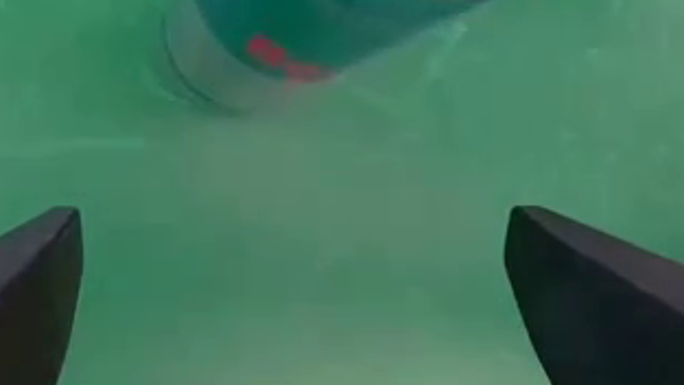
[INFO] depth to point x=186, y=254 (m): 0.224
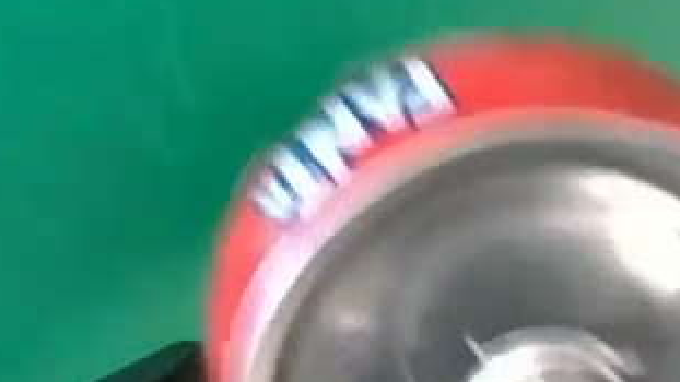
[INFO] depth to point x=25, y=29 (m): 0.173
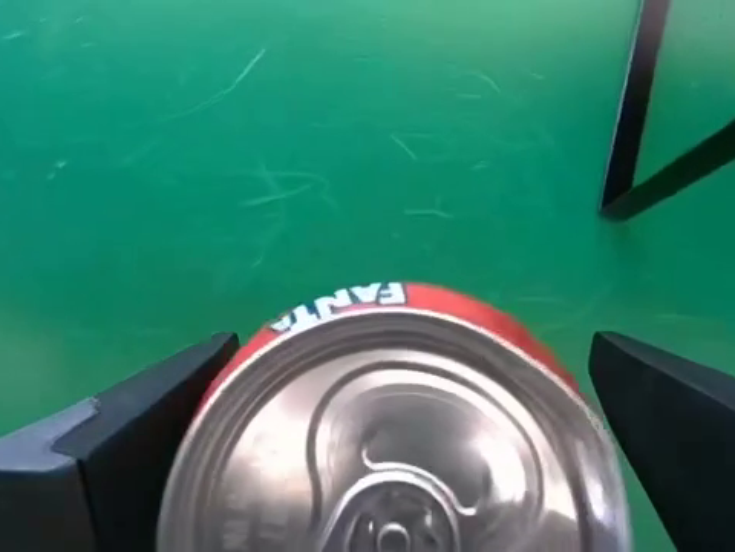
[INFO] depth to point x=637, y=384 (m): 0.088
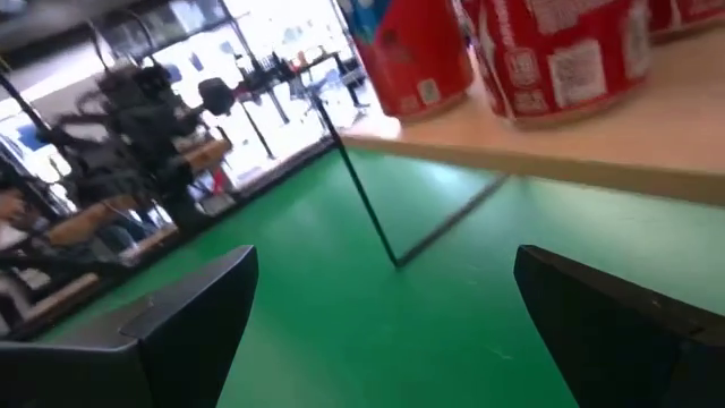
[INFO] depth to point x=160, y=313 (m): 0.065
